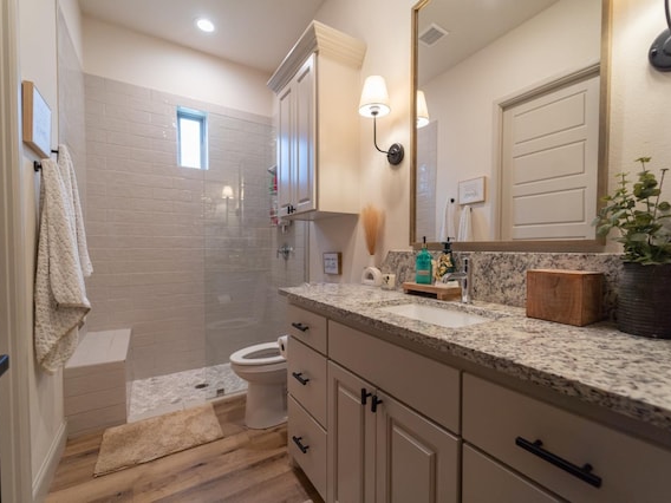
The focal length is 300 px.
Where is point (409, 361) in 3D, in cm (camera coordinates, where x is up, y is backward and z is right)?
(-31, -83, 20)

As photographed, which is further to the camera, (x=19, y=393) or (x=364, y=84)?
(x=364, y=84)

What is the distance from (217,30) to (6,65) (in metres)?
1.86

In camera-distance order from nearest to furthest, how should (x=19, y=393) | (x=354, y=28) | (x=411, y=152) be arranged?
(x=19, y=393), (x=411, y=152), (x=354, y=28)

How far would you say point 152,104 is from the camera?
8.73ft

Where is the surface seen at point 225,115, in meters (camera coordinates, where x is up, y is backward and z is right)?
(1.32, -2.95, -1.07)

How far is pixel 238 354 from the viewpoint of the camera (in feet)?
6.96

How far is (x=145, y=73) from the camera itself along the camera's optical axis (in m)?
2.63

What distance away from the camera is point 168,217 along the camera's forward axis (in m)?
2.77

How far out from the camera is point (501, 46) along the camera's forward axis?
3.90ft

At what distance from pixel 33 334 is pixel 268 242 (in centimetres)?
196

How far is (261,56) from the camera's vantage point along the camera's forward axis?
286 centimetres

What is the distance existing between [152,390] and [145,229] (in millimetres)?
1338

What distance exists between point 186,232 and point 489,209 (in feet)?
8.50

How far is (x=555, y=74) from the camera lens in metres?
1.03

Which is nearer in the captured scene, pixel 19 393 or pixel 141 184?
pixel 19 393

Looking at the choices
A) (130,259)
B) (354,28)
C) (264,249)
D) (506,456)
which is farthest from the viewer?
(264,249)

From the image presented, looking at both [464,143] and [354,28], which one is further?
[354,28]

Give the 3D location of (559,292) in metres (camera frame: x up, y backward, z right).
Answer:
(-0.12, -0.88, 0.66)

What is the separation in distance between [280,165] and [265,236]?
1010 mm

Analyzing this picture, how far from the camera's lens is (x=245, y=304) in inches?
118

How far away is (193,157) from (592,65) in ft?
9.56

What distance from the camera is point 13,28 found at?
109cm
